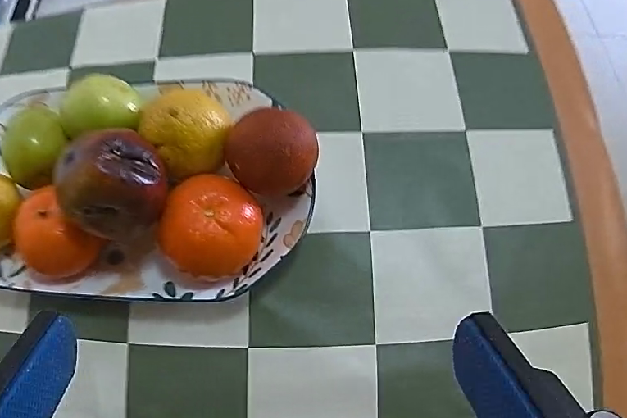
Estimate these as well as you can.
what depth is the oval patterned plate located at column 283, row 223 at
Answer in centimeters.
32.3 centimeters
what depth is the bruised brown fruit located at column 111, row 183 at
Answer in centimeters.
26.1 centimeters
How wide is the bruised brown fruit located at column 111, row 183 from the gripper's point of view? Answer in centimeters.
6.2 centimeters
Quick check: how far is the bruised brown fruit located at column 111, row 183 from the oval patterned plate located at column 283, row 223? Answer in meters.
0.115 meters
